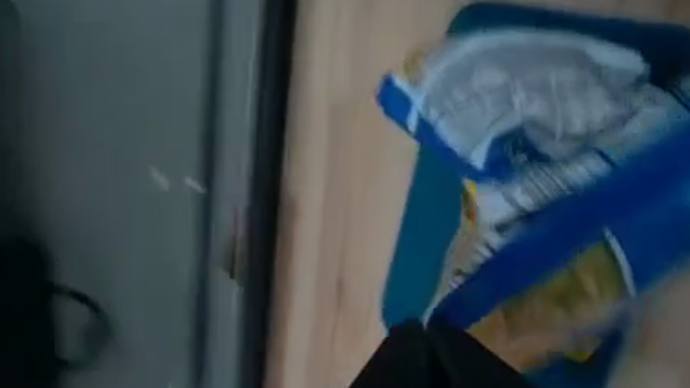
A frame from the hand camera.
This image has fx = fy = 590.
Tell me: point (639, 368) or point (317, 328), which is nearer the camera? Point (639, 368)
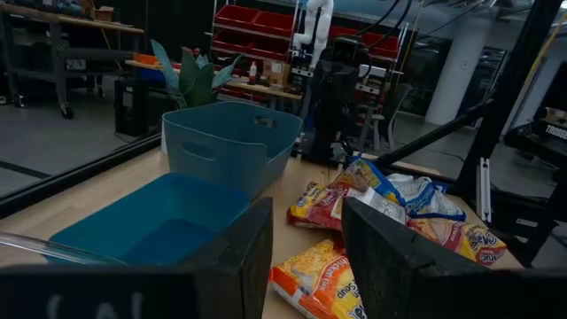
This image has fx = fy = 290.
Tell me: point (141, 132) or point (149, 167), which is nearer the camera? Point (149, 167)
